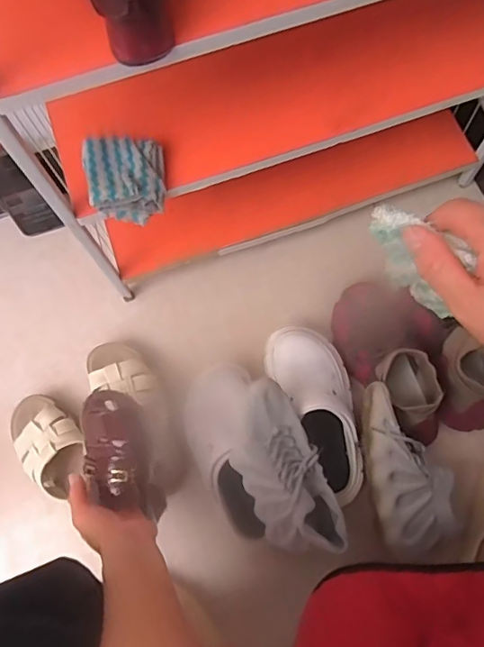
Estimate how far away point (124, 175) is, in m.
0.580
